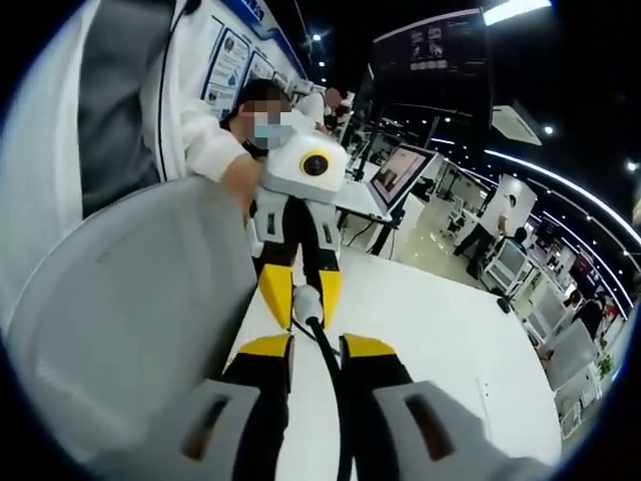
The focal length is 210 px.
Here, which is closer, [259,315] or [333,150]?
[333,150]

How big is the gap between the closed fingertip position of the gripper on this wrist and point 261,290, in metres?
0.062

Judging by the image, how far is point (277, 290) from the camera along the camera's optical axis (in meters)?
0.147

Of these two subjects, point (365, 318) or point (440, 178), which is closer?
point (365, 318)

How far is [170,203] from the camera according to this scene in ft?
0.717

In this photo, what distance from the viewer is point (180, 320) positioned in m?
0.229

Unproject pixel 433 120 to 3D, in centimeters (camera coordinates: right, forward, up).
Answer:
(37.9, 54.3, 40.1)

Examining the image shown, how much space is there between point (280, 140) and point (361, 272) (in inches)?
19.07

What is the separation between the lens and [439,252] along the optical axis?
3129 millimetres

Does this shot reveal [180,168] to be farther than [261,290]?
Yes

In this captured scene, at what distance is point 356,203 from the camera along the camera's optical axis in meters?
0.631

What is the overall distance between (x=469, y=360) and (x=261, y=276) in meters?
0.577

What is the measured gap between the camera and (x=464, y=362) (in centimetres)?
38.1

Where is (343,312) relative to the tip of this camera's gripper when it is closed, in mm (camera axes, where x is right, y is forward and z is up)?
(48, 316, -93)

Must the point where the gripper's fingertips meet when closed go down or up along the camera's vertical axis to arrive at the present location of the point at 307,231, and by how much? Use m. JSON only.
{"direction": "up", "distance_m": 0.071}

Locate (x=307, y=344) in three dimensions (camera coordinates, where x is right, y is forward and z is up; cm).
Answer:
(-2.0, 34.6, -18.4)

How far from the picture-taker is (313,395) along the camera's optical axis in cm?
26.3

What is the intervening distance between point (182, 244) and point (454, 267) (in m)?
3.516

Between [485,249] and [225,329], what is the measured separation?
3675mm

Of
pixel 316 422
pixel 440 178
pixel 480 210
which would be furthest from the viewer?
pixel 440 178

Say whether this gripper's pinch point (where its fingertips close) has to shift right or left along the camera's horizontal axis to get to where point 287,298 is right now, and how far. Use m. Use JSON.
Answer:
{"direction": "left", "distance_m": 0.027}

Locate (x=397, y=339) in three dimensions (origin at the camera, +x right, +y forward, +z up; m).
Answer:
(0.173, 0.412, -0.218)

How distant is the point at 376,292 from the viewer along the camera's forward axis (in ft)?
1.761

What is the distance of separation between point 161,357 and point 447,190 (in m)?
6.189

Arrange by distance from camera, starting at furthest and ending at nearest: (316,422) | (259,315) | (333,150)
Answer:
(259,315) → (316,422) → (333,150)

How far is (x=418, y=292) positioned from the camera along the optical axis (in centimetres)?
59.7

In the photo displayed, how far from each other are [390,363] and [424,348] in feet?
1.447
